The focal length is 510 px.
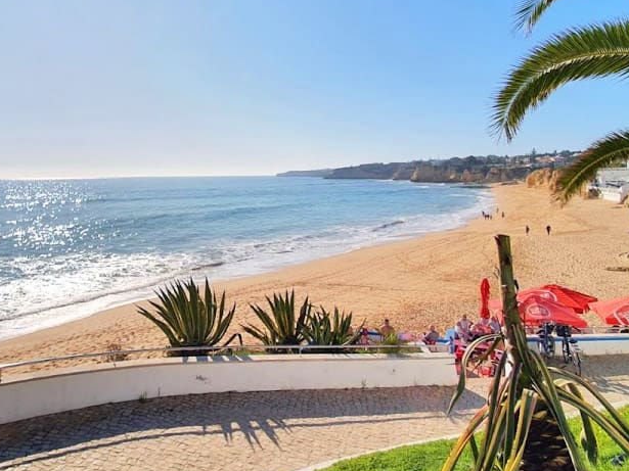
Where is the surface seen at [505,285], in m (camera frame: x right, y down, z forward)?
(1.44, 0.39, 4.24)

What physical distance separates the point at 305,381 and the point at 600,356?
21.1ft

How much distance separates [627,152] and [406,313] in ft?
42.9

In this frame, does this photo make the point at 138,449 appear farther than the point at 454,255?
No

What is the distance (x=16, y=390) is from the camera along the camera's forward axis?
6.31 m

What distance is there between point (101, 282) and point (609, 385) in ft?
77.5

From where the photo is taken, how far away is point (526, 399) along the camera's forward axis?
4213 mm

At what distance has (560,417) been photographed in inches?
165

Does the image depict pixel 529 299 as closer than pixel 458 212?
Yes

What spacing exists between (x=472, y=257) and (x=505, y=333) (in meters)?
28.2

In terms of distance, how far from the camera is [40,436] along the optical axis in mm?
6054

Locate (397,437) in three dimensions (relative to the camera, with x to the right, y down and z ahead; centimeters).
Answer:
(106, 274, 713)

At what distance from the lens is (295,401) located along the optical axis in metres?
7.95

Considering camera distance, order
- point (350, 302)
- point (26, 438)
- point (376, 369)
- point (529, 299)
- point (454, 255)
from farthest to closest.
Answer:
1. point (454, 255)
2. point (350, 302)
3. point (529, 299)
4. point (376, 369)
5. point (26, 438)

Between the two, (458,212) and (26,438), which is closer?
(26,438)

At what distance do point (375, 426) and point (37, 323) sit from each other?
16.2 meters

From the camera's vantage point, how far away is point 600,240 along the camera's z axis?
36968 mm

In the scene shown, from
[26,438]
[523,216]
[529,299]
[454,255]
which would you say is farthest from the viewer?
[523,216]

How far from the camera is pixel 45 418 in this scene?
6.51 m

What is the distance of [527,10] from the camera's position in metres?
6.53

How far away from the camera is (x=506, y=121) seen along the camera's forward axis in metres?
6.71

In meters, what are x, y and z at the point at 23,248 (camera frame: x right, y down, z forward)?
(-23.74, 1.09, 38.39)

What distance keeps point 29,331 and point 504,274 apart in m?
18.2
